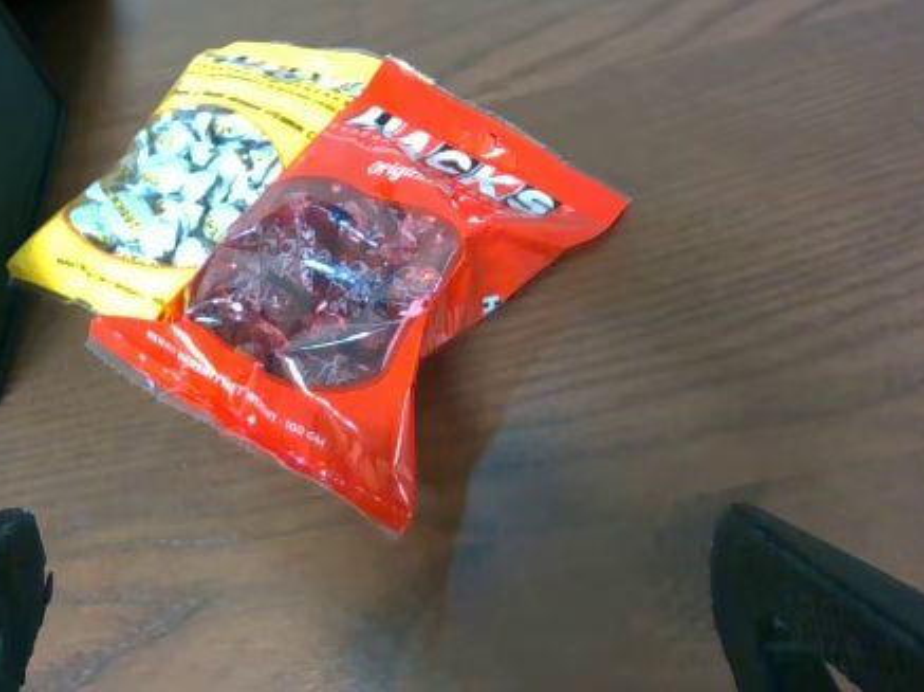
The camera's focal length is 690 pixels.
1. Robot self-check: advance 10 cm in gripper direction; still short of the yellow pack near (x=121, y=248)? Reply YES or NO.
YES
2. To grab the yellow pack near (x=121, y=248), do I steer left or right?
left
